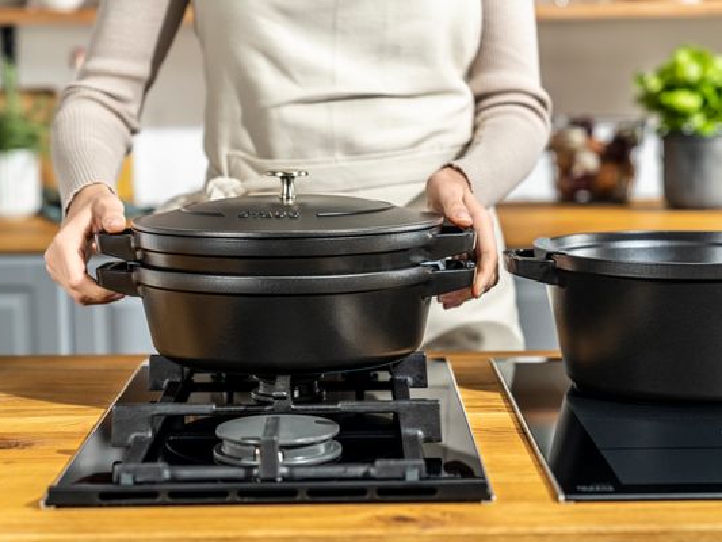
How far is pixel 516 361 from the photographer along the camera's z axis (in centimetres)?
118

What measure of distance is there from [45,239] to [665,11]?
143 centimetres

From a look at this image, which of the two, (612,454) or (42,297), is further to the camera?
(42,297)

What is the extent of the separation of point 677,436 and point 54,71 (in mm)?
2414

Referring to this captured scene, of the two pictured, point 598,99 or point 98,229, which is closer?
point 98,229

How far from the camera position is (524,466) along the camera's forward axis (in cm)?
82

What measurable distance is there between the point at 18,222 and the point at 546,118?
1572 millimetres

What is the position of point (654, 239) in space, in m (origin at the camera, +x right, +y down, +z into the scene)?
(0.28, -0.03, 1.12)

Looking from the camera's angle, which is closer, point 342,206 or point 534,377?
point 342,206

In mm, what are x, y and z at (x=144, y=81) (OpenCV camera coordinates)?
(-273, -238, 1504)

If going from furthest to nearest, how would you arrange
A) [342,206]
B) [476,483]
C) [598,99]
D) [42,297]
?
[598,99], [42,297], [342,206], [476,483]

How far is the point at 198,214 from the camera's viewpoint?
2.96 ft

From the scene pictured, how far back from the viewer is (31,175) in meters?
2.75

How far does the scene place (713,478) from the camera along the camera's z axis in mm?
770

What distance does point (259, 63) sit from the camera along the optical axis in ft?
4.98

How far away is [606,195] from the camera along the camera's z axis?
109 inches

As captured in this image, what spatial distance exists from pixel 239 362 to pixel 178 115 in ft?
7.09

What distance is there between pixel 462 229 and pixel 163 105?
206cm

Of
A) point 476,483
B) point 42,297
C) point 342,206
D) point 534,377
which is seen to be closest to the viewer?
point 476,483

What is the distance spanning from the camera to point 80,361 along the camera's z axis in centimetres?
122

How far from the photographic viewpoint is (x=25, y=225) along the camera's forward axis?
8.69 ft

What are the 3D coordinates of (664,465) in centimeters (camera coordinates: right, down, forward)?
(20, 13, 80)

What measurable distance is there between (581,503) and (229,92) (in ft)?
3.07
